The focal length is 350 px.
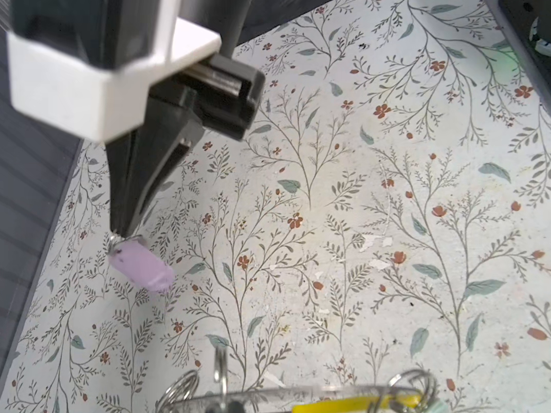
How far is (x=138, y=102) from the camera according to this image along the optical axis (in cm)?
10.4

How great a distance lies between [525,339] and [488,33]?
324 mm

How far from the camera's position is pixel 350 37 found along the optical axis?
1.755 feet

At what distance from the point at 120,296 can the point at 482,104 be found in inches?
18.84

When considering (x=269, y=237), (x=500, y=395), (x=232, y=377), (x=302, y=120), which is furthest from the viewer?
(x=302, y=120)

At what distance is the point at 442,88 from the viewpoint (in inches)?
17.00

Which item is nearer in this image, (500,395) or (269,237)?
(500,395)

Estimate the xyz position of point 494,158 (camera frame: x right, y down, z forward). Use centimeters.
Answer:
(20.3, -4.1, 37.0)

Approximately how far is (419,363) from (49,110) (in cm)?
31.4

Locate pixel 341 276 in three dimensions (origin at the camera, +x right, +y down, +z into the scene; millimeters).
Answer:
(62, 67, 360)

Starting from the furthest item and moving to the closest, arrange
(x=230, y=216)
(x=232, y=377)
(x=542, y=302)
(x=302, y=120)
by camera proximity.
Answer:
(x=302, y=120) → (x=230, y=216) → (x=232, y=377) → (x=542, y=302)

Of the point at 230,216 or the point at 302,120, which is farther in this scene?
the point at 302,120

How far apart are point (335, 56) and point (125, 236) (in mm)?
436

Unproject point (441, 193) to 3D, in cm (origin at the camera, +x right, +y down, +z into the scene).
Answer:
(15.7, -1.1, 37.0)

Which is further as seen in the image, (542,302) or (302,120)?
(302,120)

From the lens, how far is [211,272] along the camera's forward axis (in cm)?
41.6

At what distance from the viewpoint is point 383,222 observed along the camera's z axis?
374 millimetres

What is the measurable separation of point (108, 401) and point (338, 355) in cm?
27.4

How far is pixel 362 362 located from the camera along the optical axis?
31.4 cm

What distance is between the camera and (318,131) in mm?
468

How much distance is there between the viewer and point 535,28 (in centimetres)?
41.0

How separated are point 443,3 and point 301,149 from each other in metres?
0.25

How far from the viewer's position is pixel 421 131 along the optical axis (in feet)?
1.36
